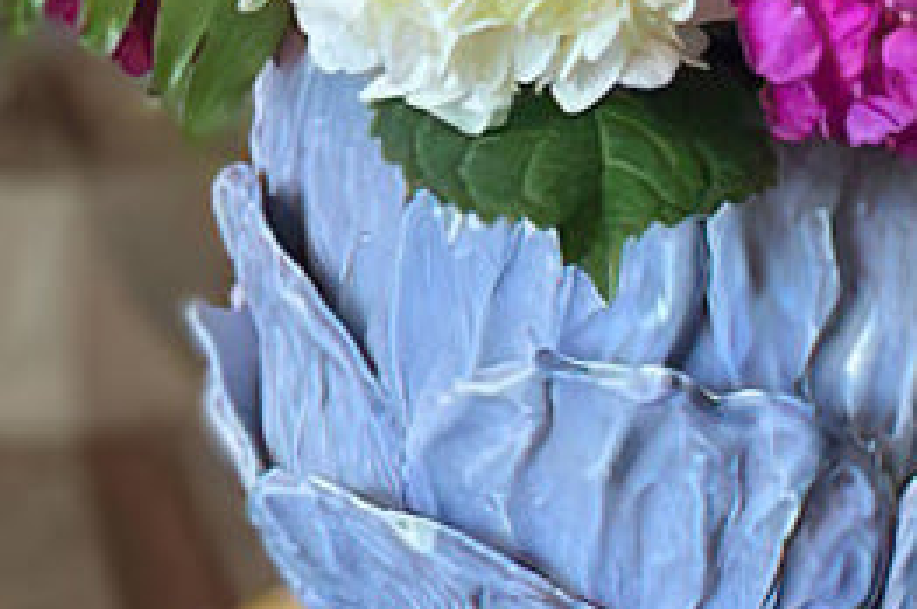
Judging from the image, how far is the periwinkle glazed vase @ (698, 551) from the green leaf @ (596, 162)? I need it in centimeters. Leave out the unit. 10.1
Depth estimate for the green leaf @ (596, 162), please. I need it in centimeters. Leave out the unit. 86.5
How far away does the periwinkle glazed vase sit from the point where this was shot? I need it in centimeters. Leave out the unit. 91.0
